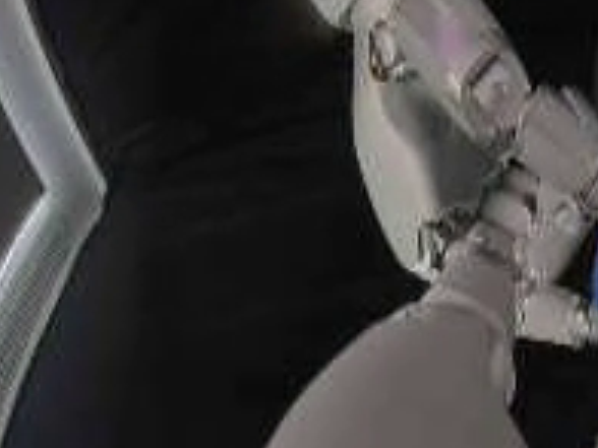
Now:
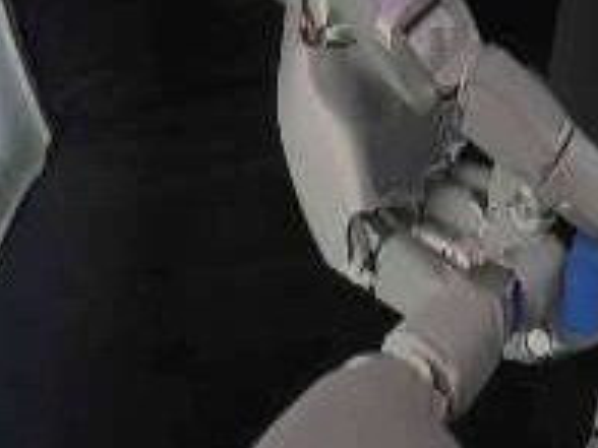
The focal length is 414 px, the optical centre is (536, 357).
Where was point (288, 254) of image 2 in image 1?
[348, 281]
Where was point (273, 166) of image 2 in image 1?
[327, 197]
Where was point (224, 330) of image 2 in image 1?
[288, 360]
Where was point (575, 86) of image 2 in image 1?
out of view
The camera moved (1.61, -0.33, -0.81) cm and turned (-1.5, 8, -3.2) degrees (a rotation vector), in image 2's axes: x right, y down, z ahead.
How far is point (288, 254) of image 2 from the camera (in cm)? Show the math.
In image 1: (348, 281)
Lens distortion: too large to triangulate
Depth ~ 77.2 cm
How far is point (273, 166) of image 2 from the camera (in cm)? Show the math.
In image 1: (327, 197)
Lens distortion: too large to triangulate
Depth ~ 87.2 cm
